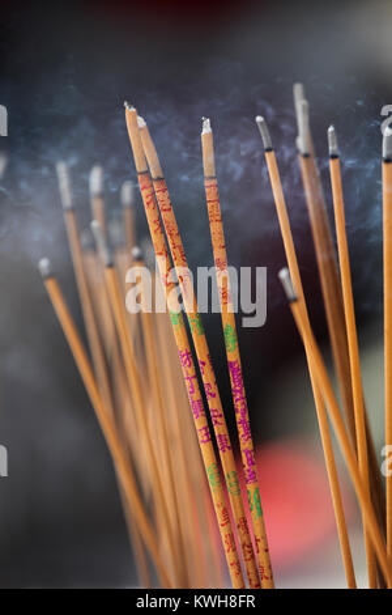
| the bamboo incense stick near <184, 352> z-depth | 43.9cm |
